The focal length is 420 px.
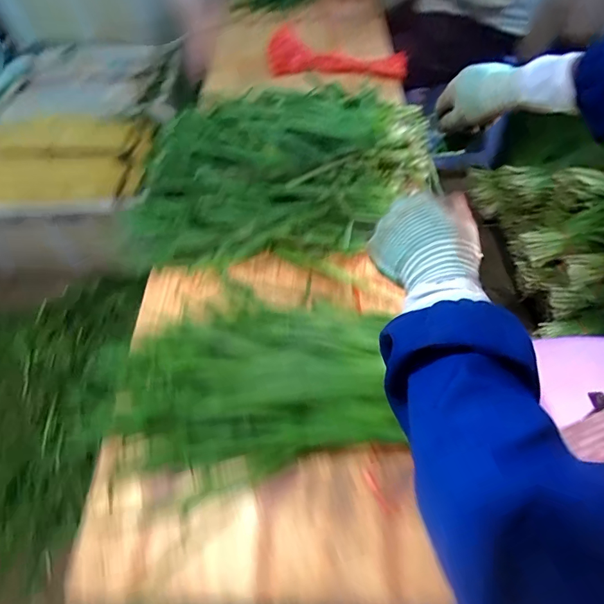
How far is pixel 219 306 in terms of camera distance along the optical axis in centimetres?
59.0

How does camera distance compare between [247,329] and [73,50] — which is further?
[73,50]

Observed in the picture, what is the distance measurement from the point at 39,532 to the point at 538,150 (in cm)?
189.9

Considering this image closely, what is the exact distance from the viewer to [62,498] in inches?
38.68

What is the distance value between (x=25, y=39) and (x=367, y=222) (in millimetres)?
1665

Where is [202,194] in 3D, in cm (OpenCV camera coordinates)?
(-15.8, -17.1, 66.5)

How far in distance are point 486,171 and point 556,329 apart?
696 mm

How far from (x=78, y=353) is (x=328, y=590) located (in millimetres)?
983

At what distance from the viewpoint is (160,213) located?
0.674 meters

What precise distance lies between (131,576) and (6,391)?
0.794 meters

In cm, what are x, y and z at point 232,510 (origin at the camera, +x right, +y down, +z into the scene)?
(-7.5, 22.5, 45.1)

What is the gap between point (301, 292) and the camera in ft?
2.026

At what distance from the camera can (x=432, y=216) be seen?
35.6 centimetres

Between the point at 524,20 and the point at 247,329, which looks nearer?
the point at 247,329

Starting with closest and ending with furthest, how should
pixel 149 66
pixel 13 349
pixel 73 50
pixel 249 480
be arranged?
pixel 249 480
pixel 13 349
pixel 73 50
pixel 149 66

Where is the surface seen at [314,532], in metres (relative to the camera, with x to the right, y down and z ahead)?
(0.014, 0.249, 0.451)

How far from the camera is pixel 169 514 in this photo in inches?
17.91

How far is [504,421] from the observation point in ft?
0.773

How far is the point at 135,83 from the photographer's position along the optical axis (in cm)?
154.4

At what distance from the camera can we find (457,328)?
0.878ft

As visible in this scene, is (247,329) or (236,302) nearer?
(247,329)

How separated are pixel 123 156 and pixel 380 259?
1126 mm

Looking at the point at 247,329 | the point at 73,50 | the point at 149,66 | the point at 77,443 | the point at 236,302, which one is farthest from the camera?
the point at 149,66
